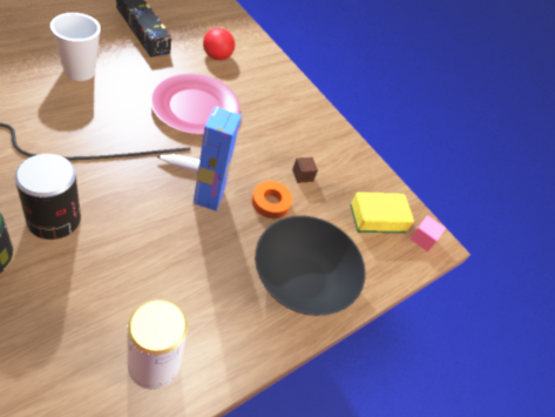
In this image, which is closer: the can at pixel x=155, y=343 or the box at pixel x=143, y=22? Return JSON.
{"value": "can"}

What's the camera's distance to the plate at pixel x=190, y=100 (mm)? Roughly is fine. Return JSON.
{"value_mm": 991}

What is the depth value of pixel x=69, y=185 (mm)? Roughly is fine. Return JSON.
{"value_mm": 693}

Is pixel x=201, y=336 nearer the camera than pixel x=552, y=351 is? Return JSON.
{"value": true}

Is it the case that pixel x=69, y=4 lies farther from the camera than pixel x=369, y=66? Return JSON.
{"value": false}

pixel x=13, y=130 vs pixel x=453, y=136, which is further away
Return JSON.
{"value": "pixel x=453, y=136"}

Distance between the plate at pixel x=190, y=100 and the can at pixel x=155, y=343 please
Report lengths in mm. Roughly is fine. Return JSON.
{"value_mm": 549}

